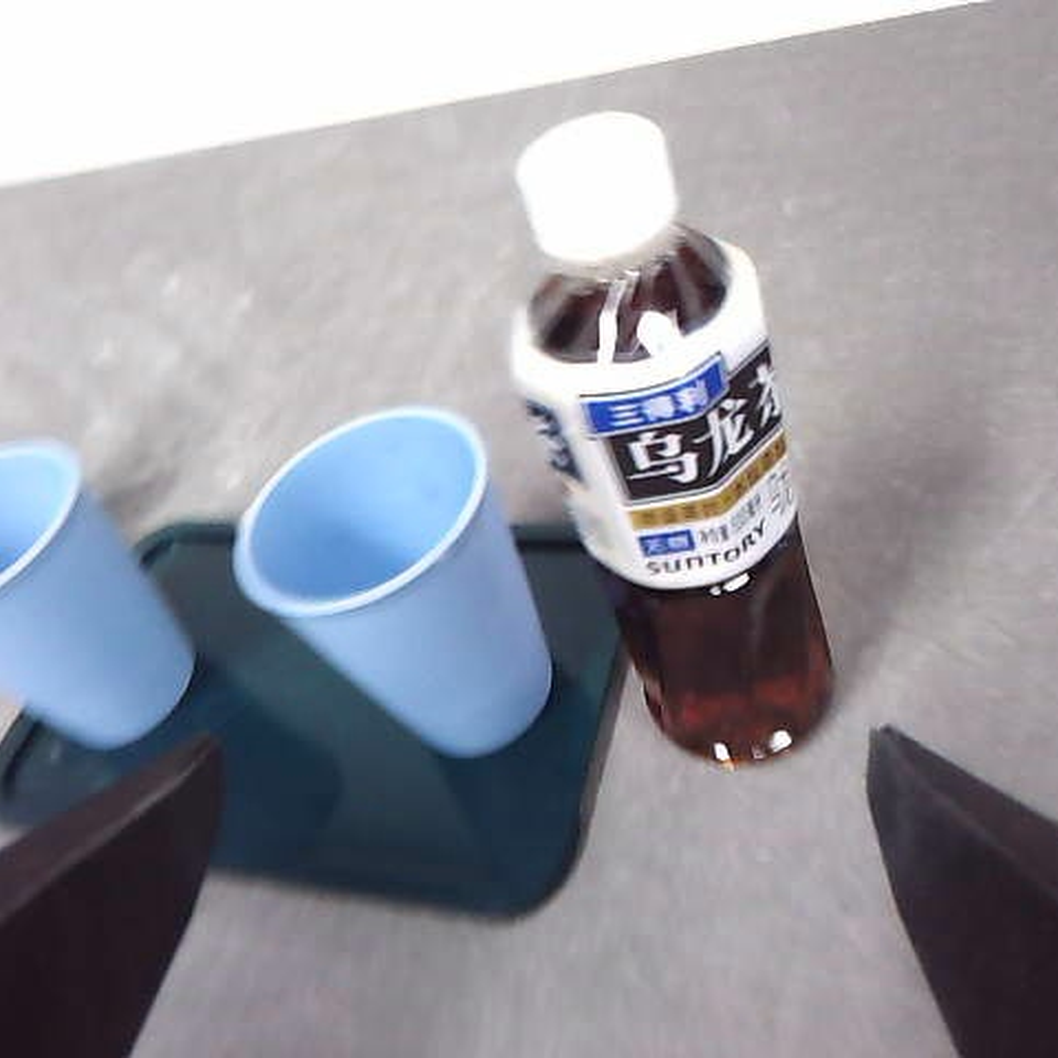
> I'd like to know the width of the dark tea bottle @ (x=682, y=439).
5.8 cm
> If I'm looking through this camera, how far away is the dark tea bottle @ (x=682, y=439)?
22.8 cm
